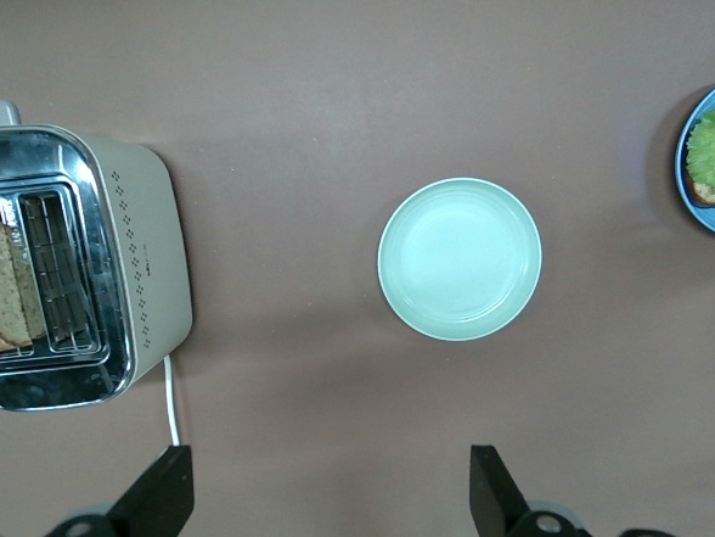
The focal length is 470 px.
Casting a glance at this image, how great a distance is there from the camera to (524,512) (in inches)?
4.43

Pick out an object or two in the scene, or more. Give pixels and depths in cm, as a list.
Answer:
- toaster (78, 266): 40.4 cm

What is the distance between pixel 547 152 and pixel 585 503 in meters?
0.48

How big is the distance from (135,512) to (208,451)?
22.27 inches

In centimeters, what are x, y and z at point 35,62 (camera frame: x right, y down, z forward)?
(-37.3, -23.8, 55.0)

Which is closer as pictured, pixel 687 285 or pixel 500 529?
pixel 500 529

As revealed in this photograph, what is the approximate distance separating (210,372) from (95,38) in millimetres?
420

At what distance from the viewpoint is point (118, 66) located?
1.809 feet

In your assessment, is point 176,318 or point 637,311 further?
point 637,311

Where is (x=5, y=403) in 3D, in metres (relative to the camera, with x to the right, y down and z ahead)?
(-0.318, 0.122, 0.423)

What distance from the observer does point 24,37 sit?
1.790 feet

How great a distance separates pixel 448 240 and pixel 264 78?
0.29 m

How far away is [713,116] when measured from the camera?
0.54 metres

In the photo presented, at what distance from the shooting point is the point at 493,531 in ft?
0.40

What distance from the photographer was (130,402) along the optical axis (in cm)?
61.5

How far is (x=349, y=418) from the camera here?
2.043 ft

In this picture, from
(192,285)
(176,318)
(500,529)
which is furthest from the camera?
(192,285)

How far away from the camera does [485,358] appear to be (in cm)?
61.2
